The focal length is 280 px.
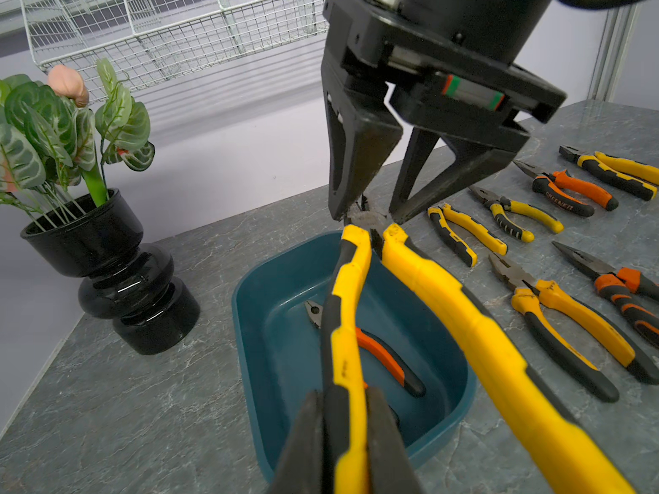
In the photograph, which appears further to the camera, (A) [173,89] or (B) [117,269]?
(A) [173,89]

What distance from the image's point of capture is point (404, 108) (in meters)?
0.11

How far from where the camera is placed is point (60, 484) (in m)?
0.28

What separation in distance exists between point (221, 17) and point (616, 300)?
0.52 meters

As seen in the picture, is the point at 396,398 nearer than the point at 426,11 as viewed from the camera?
No

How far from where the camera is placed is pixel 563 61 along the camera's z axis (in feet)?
2.00

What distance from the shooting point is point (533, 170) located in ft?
1.47

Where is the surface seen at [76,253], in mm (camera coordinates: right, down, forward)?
(-255, 6, 292)

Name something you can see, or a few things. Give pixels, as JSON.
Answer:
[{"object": "yellow-handled pliers", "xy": [473, 336]}, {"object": "storage box", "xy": [264, 353]}]

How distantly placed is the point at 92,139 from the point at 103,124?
46mm

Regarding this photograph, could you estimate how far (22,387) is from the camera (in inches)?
15.94

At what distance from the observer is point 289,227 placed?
0.53 meters

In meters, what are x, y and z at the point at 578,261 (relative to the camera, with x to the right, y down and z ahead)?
(0.274, 0.015, 0.309)

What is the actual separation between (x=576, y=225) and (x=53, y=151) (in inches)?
23.65

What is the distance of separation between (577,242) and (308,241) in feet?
1.08

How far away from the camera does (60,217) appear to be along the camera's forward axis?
32.1cm

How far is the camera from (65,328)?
48.3 centimetres

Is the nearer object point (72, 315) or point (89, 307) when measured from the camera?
point (89, 307)
